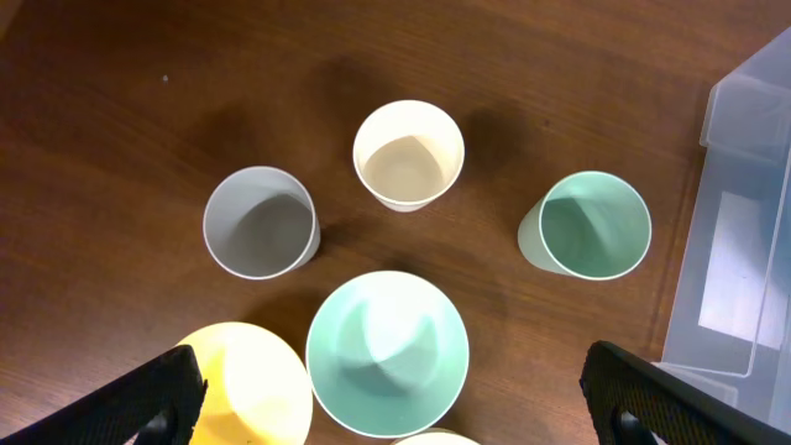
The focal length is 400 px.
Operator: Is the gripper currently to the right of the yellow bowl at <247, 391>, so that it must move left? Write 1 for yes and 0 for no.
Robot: 1
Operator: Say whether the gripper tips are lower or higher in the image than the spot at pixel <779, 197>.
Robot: lower
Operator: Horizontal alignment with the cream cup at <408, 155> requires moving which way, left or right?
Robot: right
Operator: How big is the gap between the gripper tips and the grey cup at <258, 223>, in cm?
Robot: about 28.6 centimeters
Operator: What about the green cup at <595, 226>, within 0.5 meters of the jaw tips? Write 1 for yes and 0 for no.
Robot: 1
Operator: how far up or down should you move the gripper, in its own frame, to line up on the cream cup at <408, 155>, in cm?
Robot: 3.2 centimeters down
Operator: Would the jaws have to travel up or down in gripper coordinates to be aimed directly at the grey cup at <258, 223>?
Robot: down
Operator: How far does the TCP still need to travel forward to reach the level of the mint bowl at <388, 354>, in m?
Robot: about 0.185 meters
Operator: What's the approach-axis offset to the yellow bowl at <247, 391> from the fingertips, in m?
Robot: about 0.166 meters
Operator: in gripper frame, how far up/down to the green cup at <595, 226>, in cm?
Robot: 7.7 centimeters down
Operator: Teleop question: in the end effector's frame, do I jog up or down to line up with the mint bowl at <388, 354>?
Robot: down
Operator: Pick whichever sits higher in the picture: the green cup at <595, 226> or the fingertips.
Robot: the green cup at <595, 226>
